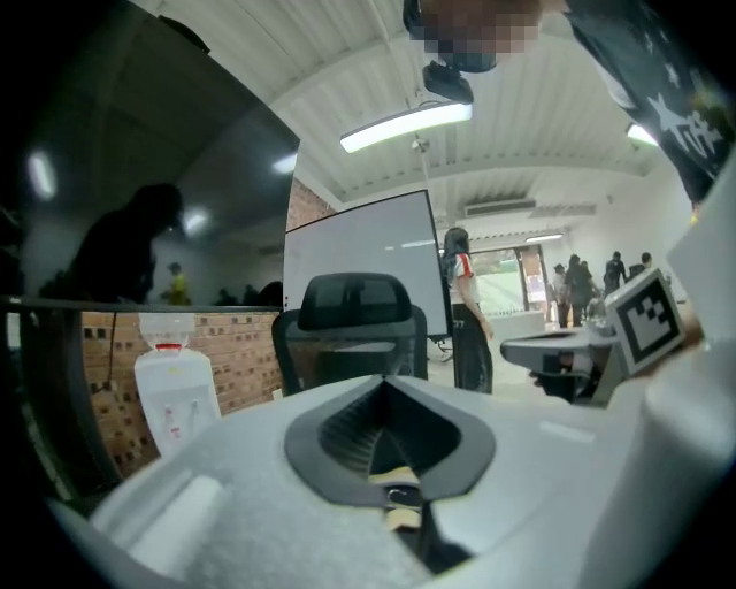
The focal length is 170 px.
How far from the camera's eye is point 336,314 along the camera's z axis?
19.56 inches

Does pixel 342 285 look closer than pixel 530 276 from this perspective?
Yes

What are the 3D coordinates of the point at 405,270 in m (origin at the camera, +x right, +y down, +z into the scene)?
(0.167, -0.115, 0.915)

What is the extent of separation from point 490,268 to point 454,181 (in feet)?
10.568

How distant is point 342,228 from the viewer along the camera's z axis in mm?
1080

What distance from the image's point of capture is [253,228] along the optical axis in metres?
0.382

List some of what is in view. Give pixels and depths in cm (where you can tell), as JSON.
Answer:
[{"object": "standing person", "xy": [467, 318], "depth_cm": 112.3}, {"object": "whiteboard", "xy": [361, 259], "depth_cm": 101.2}, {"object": "water dispenser", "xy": [173, 391]}]

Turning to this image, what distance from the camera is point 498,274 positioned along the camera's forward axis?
4.292m

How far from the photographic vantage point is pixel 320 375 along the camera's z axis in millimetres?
447

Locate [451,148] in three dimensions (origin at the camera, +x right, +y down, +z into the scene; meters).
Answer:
(0.922, -1.717, 1.622)

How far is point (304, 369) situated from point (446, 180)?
2555mm

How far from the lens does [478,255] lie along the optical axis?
14.861 feet

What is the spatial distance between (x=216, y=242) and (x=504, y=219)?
12.551ft

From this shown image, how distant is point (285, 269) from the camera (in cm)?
122.7

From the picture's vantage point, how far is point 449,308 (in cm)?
82.8

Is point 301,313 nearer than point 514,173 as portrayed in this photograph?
Yes

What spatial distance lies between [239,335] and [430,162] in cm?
267.7

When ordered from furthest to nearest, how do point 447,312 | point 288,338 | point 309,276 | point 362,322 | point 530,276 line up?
point 530,276 > point 309,276 > point 447,312 > point 362,322 > point 288,338
